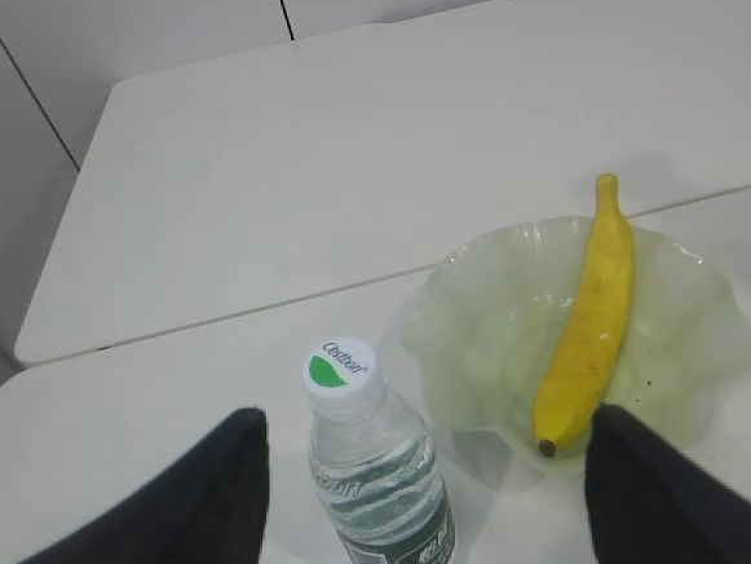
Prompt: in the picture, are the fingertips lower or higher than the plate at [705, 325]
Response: In the picture, the fingertips appear lower than the plate at [705, 325].

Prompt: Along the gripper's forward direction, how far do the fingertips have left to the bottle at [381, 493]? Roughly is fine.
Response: 5 inches more.

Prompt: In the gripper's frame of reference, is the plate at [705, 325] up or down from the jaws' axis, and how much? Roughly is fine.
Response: The up/down offset of the plate at [705, 325] from the tool axis, in the gripper frame, is 4 inches down.

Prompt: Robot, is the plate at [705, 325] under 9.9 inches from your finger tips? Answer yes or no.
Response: No

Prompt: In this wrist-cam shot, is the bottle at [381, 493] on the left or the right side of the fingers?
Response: Easy: left.

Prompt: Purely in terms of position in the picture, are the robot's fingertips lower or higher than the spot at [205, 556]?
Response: The robot's fingertips are higher in the picture.

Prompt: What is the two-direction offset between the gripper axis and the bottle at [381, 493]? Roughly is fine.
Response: It's 1 inch left and 4 inches down in the gripper's frame.

